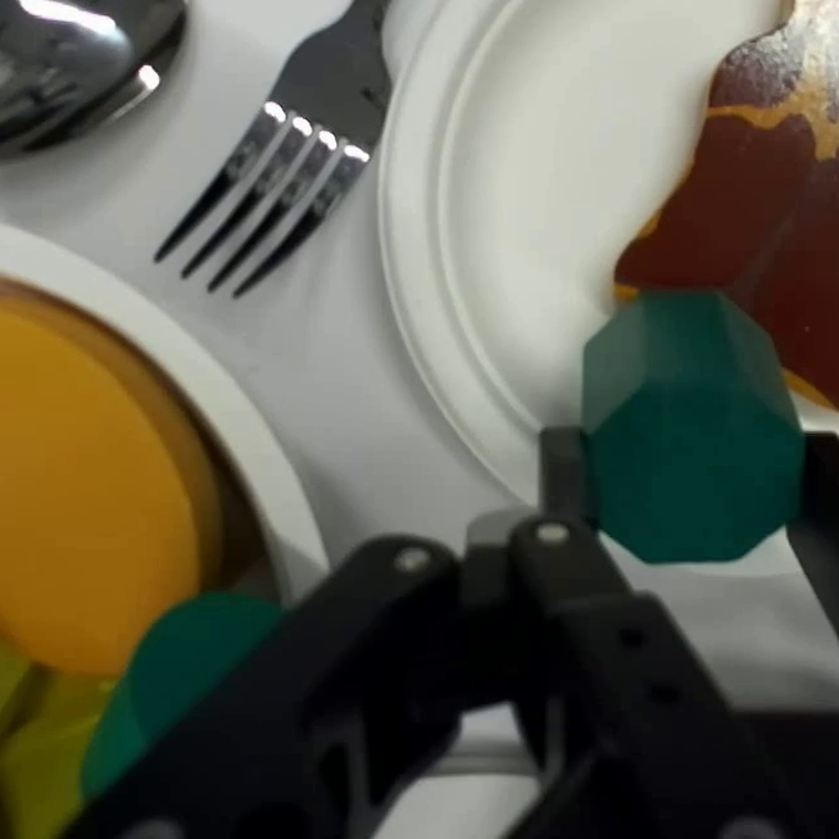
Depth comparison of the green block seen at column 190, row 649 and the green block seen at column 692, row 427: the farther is the green block seen at column 692, row 427.
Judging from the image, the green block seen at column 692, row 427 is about 2 inches long.
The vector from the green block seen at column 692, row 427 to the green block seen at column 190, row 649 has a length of 3 inches.
